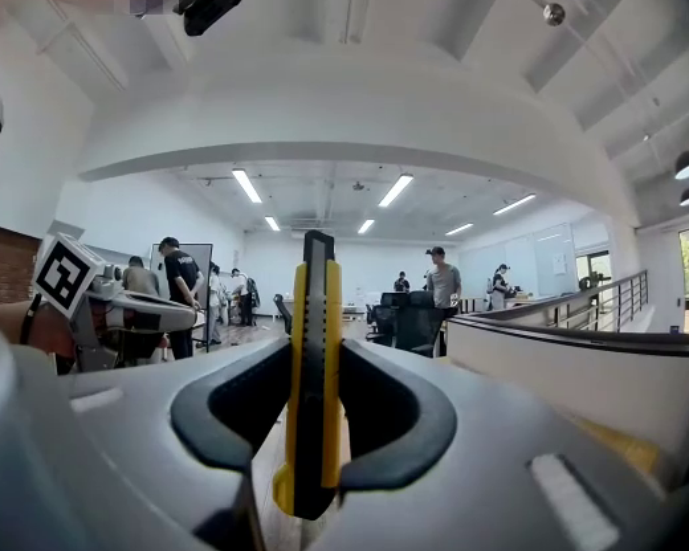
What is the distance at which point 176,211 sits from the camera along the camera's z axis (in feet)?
9.694

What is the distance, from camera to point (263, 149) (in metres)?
1.159

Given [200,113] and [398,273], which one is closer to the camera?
[200,113]

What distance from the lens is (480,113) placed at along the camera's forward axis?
1.356m

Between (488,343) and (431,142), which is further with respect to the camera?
(431,142)

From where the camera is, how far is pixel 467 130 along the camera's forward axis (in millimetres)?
1312

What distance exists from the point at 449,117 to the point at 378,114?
66.4 centimetres

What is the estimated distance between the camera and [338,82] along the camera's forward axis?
1172mm

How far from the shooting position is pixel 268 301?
218.61 inches

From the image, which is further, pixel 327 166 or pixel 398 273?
pixel 398 273

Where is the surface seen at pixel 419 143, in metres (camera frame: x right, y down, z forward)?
(0.567, -0.932, 1.237)

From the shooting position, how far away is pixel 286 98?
111.3 centimetres

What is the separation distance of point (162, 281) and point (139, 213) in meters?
1.138

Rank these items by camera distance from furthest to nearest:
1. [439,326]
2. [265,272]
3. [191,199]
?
[265,272] > [191,199] > [439,326]

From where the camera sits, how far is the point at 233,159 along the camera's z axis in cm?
123.9

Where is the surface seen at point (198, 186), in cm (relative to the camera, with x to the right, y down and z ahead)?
(-317.5, -189.4, 340.0)

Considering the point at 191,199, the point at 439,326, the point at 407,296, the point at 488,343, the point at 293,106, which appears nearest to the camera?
the point at 488,343

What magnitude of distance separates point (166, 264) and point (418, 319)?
2.846m

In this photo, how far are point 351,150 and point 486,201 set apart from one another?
602.4 cm

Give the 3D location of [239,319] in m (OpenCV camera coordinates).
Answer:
(-3.033, 1.365, 5.372)

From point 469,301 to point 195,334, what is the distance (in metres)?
7.843

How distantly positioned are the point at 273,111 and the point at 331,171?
2891 millimetres

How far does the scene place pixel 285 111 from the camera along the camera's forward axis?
1110mm
